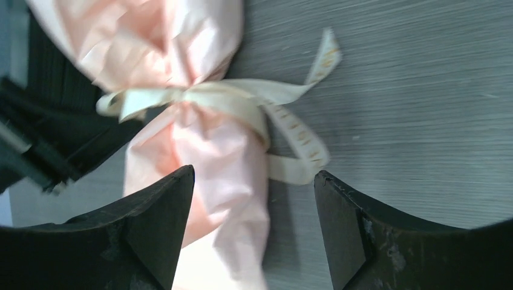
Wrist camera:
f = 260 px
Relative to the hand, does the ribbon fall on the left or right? left
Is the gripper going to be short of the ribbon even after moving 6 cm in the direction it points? yes
